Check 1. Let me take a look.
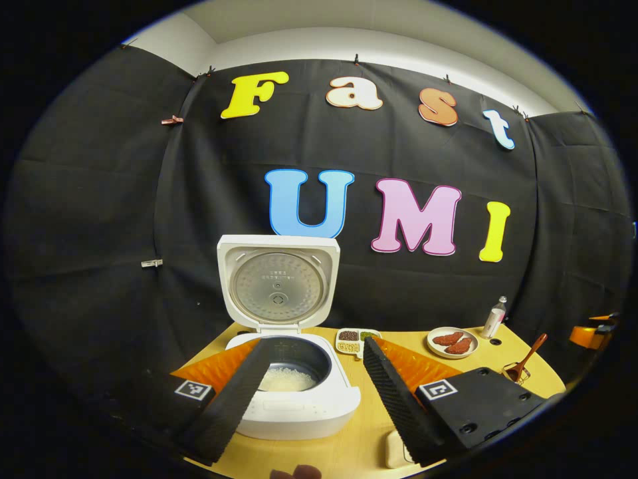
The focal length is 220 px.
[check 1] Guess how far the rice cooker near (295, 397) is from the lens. 231mm
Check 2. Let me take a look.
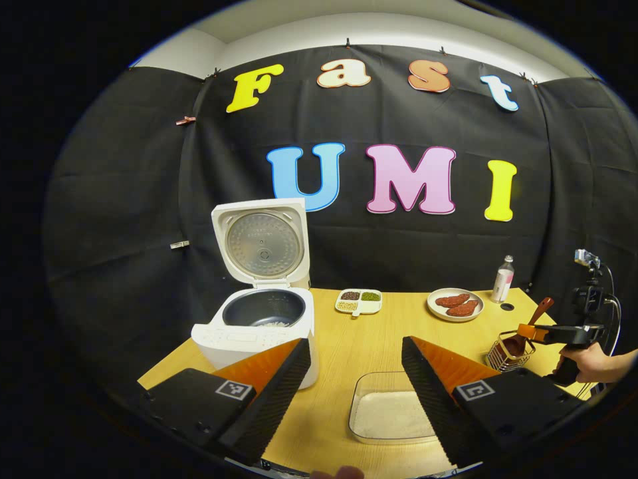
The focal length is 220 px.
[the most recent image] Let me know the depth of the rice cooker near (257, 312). 546mm
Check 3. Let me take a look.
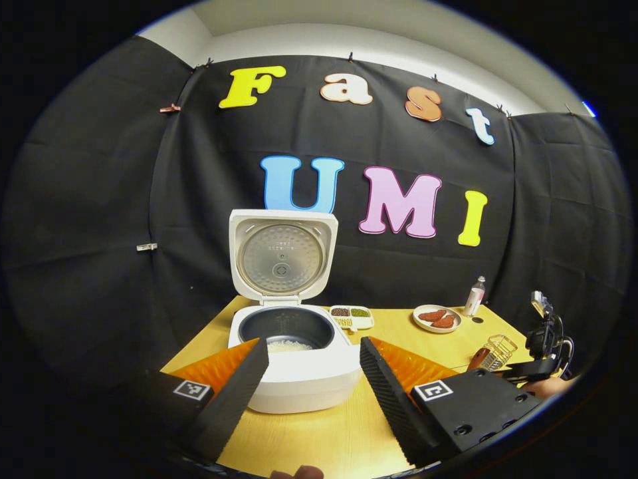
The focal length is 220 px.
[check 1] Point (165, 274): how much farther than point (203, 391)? 690mm
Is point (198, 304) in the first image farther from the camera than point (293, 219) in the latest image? Yes
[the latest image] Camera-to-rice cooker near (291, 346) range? 472mm
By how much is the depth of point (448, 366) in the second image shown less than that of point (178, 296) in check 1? 697mm
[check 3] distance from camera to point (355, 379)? 280mm
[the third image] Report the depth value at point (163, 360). 675mm
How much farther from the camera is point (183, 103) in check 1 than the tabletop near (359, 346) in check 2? 184mm
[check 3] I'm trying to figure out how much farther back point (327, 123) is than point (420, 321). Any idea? 107mm
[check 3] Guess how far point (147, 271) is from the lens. 688mm
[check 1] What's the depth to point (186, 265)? 776mm
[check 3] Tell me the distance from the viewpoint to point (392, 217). 832mm
